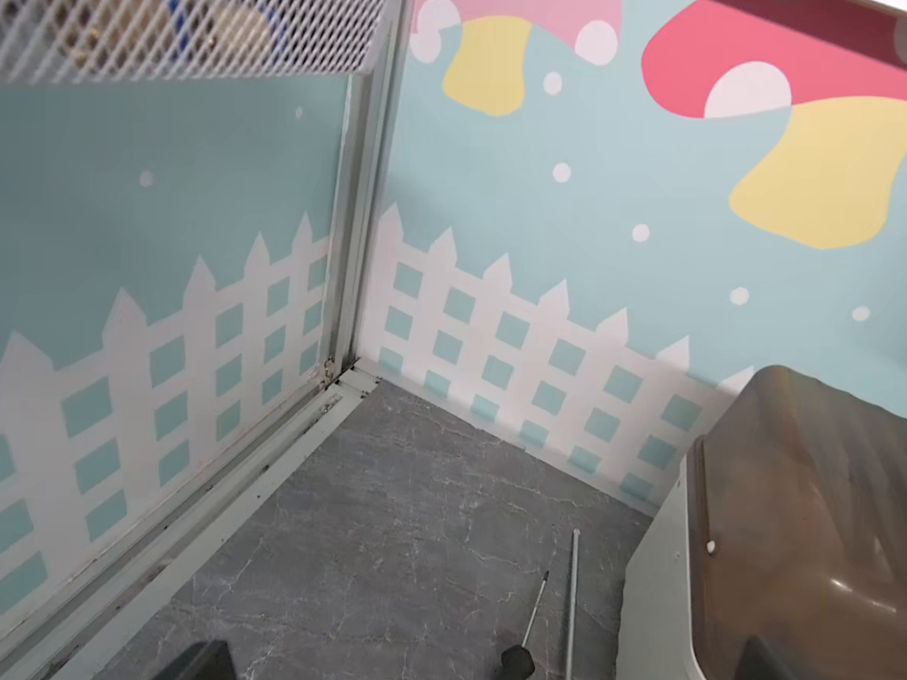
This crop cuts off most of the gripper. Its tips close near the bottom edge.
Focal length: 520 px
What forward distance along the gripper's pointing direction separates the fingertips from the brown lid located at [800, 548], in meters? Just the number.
0.104
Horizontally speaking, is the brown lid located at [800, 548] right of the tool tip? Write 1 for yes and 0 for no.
1
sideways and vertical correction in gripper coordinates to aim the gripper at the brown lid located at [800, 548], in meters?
right by 0.136 and down by 0.072
